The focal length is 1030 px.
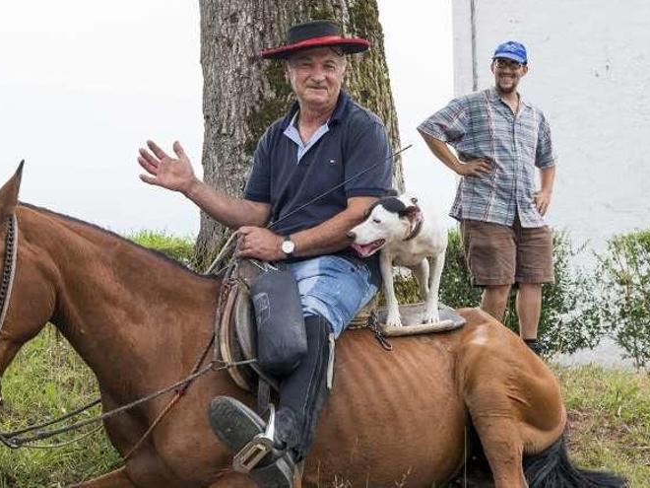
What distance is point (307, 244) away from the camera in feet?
14.5

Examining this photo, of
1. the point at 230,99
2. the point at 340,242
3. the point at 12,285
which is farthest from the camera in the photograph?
the point at 230,99

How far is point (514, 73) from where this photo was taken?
732 cm

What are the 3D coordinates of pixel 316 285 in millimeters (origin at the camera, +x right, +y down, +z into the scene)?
(-36, 176, 4367)

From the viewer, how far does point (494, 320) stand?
5027 mm

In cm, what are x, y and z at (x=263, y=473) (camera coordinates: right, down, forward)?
(-23, 87, 388)

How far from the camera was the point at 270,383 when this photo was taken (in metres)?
4.14

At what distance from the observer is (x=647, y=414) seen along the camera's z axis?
693 centimetres

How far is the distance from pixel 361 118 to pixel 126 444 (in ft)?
5.69

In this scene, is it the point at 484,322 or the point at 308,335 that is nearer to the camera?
the point at 308,335

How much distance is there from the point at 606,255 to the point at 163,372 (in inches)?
346

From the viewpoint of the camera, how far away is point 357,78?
6573 mm

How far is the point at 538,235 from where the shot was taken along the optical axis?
741cm

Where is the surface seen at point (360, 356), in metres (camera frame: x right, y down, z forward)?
(0.16, 0.50, 4.61)

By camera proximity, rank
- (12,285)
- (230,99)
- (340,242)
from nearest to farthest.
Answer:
(12,285)
(340,242)
(230,99)

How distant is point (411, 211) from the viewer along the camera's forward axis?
457cm

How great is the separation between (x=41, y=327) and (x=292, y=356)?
3.16 feet

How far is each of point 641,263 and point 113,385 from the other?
709cm

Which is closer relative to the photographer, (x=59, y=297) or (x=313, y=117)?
(x=59, y=297)

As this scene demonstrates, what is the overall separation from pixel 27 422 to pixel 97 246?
2172mm

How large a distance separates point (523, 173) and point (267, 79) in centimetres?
202

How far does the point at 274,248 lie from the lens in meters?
4.42

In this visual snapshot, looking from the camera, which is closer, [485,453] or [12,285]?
[12,285]
